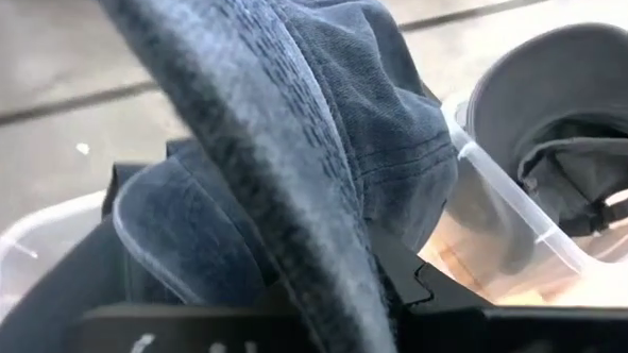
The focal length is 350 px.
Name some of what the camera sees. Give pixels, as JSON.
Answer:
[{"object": "crown", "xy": [394, 141]}]

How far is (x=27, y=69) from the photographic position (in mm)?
1741

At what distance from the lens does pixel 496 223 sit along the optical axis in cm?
30.6

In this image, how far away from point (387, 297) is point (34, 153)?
6.031 feet

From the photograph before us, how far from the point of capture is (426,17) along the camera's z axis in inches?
79.52

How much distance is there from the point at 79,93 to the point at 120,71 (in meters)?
0.220

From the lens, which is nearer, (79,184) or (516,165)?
(516,165)

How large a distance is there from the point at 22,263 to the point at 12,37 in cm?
225.2

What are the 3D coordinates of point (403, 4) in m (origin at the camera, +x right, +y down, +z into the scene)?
(0.550, -1.056, 2.089)

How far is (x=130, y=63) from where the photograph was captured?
182.0 centimetres

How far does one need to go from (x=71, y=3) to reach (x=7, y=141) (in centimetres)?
107.2

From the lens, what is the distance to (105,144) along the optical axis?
151.4 cm

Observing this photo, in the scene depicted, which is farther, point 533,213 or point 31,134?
point 31,134

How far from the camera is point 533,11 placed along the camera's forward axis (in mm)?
2143

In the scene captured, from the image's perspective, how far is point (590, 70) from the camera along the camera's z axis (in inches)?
10.87

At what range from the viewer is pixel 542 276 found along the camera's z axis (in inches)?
11.32

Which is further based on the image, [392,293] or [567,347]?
[392,293]

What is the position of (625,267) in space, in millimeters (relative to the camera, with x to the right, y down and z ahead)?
(215, 63, 229)
